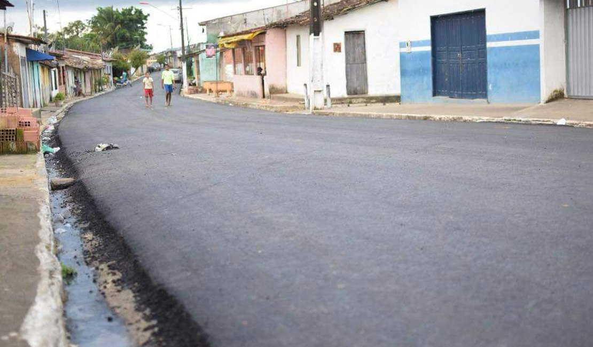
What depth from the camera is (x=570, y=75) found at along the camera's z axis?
19.1 m

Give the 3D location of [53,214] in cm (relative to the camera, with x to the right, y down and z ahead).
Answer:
(-299, 50, 955)

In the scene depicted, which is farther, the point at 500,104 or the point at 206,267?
the point at 500,104

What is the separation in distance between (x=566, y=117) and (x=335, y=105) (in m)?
13.1

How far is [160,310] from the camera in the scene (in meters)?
5.07

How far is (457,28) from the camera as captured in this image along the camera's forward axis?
22.6 m

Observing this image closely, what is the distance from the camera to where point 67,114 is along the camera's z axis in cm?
3372

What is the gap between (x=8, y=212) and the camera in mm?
8391

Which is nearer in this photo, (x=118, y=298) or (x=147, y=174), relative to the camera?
(x=118, y=298)

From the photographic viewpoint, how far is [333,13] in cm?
2897

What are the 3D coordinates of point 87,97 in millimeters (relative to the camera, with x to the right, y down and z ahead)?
(-15856, -5745, 59031)

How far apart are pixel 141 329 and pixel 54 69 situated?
52862mm

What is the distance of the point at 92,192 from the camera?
10.3m

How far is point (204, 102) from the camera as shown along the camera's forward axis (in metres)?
39.8

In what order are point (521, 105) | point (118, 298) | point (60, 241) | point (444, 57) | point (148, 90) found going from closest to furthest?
point (118, 298), point (60, 241), point (521, 105), point (444, 57), point (148, 90)

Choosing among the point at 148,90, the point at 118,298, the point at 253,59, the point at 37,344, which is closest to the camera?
the point at 37,344

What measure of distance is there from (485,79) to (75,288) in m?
17.4

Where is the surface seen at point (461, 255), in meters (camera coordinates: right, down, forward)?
(1.16, 0.57, 5.45)

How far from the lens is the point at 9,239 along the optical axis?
704 cm

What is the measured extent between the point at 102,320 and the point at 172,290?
51cm

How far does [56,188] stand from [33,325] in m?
7.28

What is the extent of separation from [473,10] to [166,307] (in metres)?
18.4

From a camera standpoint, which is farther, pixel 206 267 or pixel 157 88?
pixel 157 88
